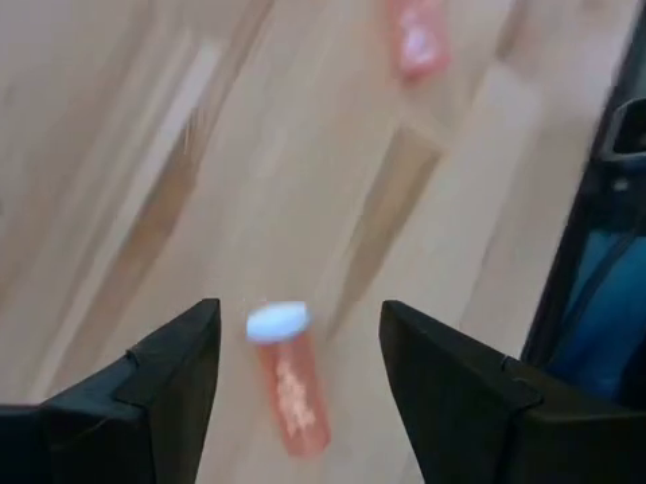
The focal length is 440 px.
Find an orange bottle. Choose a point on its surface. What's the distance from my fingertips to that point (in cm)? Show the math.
Where the fingertips would meet: at (309, 321), depth ≈ 11.0 cm
Orange bottle: at (276, 328), depth ≈ 19.4 cm
Ahead = object depth − fingertip depth = 19.4 − 11.0 = 8.4 cm
Right of the fingertips ≈ -0.7 cm
Down from the fingertips ≈ 1.8 cm
Straight-line distance = √(ahead² + right² + down²) = √(8.4² + (-0.7)² + 1.8²) = 8.6 cm
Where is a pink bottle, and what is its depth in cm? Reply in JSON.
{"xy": [423, 46], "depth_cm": 23.1}
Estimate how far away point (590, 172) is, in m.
0.271
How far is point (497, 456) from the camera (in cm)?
6.4
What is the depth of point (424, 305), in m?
0.234
